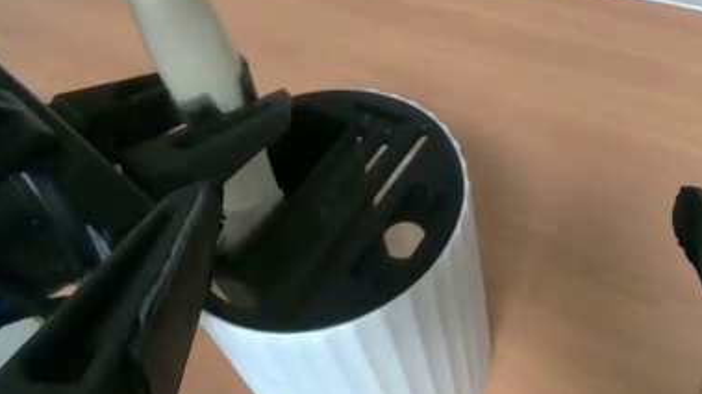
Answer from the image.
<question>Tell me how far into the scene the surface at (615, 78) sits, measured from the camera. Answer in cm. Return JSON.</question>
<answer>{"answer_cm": 60.5}</answer>
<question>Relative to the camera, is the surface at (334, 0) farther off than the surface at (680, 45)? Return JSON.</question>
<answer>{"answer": true}</answer>
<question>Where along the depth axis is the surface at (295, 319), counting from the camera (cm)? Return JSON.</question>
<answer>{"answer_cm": 26.2}</answer>
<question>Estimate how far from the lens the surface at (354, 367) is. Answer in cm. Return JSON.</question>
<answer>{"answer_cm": 27.9}</answer>
